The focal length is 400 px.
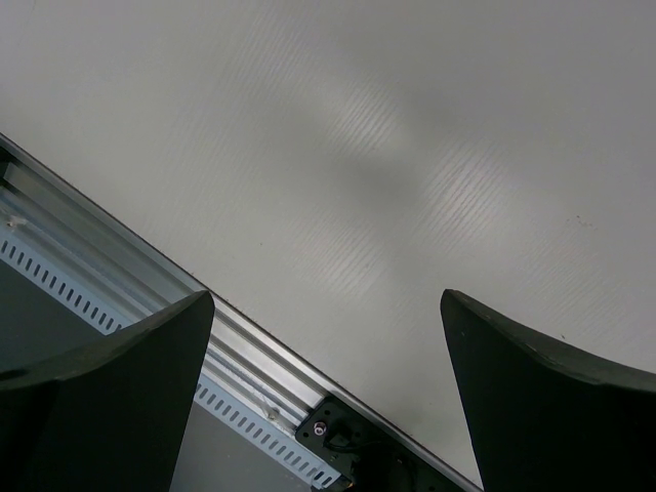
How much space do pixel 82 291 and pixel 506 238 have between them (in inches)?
17.18

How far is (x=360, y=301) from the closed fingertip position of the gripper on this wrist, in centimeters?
23.9

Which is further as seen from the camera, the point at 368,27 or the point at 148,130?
the point at 148,130

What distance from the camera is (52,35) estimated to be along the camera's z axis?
0.361 metres

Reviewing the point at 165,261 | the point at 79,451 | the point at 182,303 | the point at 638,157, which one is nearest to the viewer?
the point at 79,451

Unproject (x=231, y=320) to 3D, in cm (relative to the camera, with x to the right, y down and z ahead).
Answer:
(-10.2, 7.1, 41.5)

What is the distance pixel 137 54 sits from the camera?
0.352 meters

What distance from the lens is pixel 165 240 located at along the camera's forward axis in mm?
401

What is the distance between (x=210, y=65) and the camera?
34.4cm

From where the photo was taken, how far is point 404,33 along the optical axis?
31.2 cm

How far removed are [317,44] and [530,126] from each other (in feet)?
0.603

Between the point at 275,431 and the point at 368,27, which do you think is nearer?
the point at 368,27

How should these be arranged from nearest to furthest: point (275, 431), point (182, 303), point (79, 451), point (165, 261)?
point (79, 451), point (182, 303), point (165, 261), point (275, 431)

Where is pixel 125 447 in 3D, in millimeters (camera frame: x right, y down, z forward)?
(-46, 44, 89)

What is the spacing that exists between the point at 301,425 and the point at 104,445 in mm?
388

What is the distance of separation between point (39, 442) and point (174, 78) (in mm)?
355

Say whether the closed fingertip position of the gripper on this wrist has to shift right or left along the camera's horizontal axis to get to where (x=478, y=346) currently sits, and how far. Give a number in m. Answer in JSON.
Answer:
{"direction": "right", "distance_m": 0.044}

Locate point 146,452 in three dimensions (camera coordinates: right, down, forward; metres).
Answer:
(-0.046, 0.050, 0.098)

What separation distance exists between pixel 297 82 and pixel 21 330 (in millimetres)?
436

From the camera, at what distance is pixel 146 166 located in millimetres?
381

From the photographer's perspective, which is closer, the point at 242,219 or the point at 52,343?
the point at 242,219

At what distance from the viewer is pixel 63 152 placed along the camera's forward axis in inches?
15.46

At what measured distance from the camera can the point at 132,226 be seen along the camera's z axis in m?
0.403

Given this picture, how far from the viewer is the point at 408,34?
1.022 feet

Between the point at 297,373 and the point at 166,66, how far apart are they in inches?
12.62

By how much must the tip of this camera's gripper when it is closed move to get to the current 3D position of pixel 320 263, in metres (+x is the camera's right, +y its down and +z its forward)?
(-0.007, -0.006, 0.231)

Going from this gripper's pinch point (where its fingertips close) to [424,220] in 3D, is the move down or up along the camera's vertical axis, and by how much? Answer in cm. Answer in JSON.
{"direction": "up", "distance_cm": 4.4}
